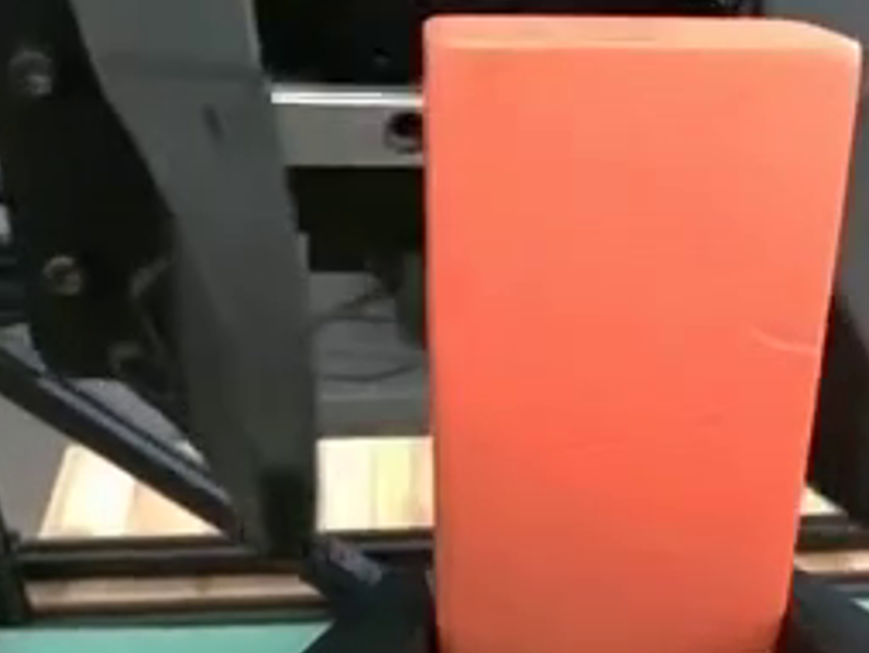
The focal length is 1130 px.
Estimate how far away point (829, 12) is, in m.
0.13
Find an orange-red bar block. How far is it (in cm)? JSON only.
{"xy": [637, 135], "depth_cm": 7.6}
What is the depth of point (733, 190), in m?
0.08
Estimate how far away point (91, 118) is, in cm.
12.2
